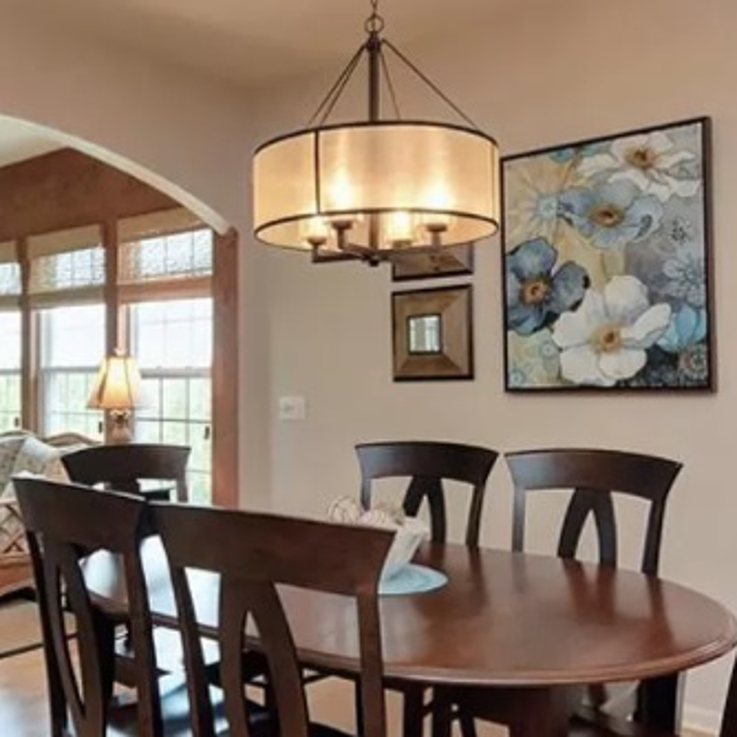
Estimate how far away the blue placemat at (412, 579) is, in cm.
225.4
